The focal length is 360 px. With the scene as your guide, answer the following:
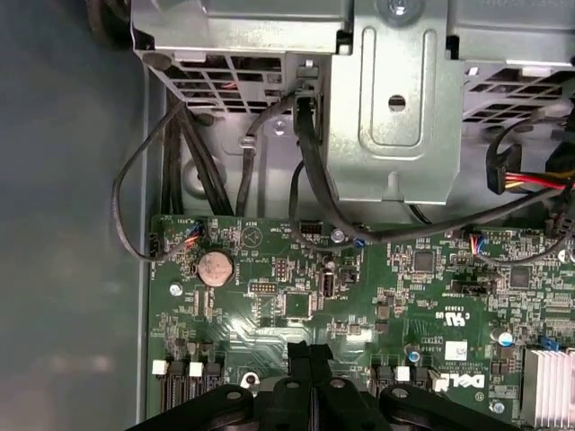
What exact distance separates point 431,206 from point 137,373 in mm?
204

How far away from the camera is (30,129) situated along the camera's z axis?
0.374 feet

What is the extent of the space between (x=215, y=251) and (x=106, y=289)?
60mm

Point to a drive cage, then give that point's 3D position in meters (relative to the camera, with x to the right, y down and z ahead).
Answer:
[395, 99], at (0.039, -0.044, 0.128)

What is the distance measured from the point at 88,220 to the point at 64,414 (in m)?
0.077

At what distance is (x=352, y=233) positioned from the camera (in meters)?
0.165

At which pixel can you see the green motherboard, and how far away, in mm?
(269, 306), 211 mm

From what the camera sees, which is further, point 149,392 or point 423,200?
point 149,392

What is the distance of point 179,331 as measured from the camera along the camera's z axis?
0.695 feet

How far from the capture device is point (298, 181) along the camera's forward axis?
22.3 centimetres

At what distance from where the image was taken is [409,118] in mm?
127

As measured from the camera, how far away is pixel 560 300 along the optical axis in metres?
0.210

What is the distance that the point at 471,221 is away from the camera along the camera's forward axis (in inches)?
7.79

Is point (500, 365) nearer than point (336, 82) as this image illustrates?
No

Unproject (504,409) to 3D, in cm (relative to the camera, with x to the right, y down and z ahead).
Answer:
(13.1, 11.5, 21.2)

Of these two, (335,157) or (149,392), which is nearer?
(335,157)

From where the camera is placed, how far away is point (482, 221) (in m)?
0.196

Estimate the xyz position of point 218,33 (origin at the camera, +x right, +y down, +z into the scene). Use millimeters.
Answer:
(-25, -68, 128)

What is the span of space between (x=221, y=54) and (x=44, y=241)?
0.092 meters
